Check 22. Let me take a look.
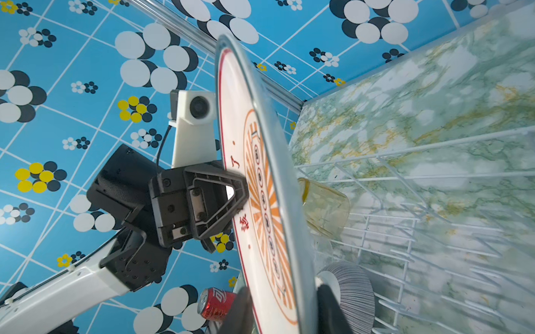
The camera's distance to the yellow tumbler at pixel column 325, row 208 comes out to 437mm.
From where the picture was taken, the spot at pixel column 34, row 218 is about 703mm away.
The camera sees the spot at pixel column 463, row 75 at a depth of 377mm.
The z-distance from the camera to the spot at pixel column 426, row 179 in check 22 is 368mm.
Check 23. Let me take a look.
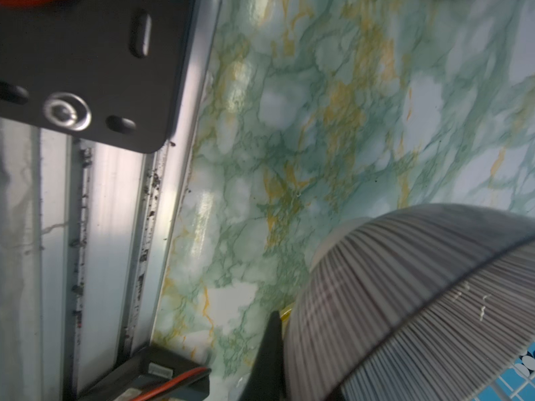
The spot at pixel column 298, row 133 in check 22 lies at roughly 843mm from the camera.
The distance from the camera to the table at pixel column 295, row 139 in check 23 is 131mm.
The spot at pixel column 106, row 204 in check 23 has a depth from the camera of 127mm.
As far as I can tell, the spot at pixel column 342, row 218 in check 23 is 167mm from the camera.
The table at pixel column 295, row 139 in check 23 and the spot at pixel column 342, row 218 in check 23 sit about 72mm from each other.
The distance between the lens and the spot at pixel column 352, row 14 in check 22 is 528mm.
